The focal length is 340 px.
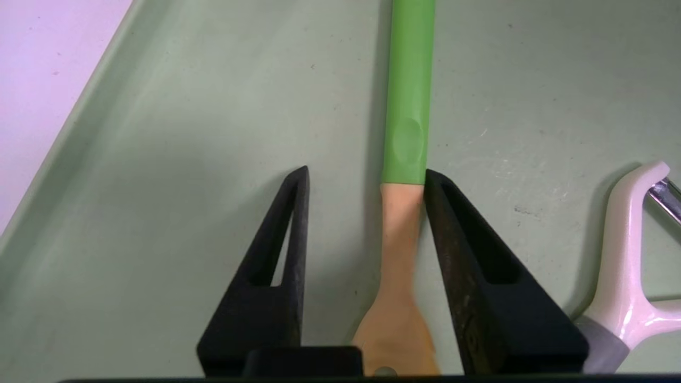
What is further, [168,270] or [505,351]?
[168,270]

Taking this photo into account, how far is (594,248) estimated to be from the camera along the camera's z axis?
0.129m

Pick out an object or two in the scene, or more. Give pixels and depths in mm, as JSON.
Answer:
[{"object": "spoon", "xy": [408, 107], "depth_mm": 114}]

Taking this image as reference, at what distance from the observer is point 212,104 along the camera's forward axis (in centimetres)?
12.9

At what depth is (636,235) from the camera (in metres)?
0.119

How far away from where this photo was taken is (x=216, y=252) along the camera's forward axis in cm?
13.3

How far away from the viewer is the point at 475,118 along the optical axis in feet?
0.417

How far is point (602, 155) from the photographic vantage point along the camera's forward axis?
127 mm

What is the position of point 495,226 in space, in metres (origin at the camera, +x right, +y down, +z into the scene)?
(0.059, 0.013, 0.130)

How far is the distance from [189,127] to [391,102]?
0.248 feet

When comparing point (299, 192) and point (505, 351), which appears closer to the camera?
point (505, 351)

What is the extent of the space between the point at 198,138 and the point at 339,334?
0.093 m

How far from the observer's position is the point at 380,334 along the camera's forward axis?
12.2cm

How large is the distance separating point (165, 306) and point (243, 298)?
7.0cm

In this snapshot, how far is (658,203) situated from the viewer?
0.125 meters

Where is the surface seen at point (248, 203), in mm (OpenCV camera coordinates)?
(-35, 4, 131)

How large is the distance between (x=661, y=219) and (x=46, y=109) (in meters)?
0.238

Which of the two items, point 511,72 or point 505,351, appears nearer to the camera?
point 505,351
